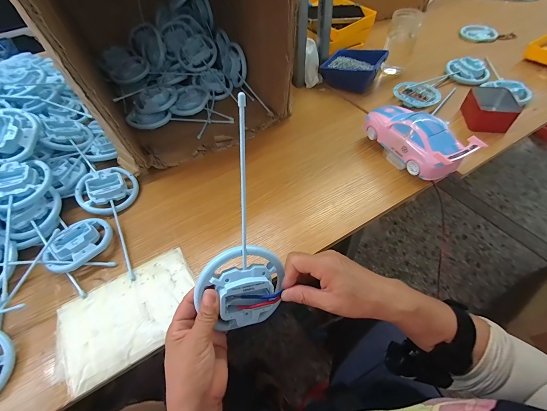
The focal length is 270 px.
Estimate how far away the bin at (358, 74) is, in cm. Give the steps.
Endpoints: (319, 68), (379, 69)
Physical size ~ 15.8 cm
Size in pixels = sqrt((379 - 319)**2 + (69 - 68)**2) = 60 px
Depth = focal length * physical size / size in pixels = 270 * 15.8 / 60 = 71.1 cm
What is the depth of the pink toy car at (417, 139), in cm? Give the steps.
Endpoints: (365, 117), (460, 164)
Physical size ~ 19.4 cm
Size in pixels = sqrt((460 - 365)**2 + (164 - 117)**2) = 106 px
Depth = focal length * physical size / size in pixels = 270 * 19.4 / 106 = 49.4 cm
